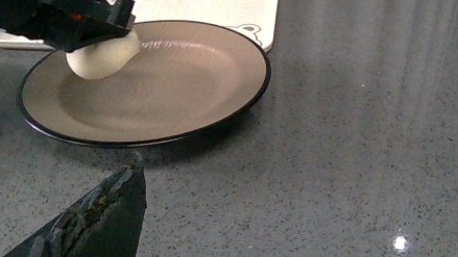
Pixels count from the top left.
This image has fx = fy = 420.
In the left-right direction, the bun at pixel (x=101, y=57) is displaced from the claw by 15.3 centimetres left.
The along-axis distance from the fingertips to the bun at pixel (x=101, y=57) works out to 23.9 centimetres.
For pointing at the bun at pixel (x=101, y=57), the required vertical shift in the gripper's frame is down.
